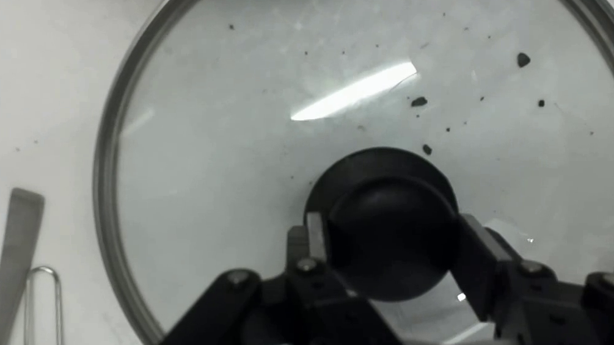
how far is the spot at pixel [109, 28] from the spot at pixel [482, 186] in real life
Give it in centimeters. approximately 19 cm
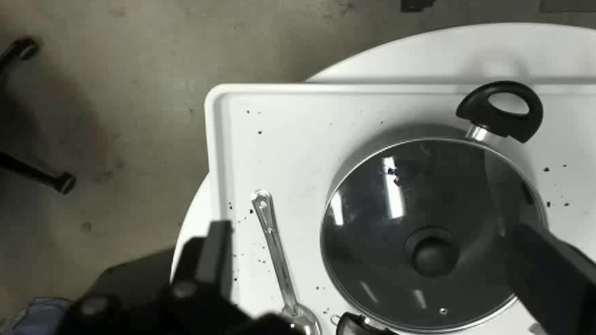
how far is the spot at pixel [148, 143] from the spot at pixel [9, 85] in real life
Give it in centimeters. approximately 55 cm
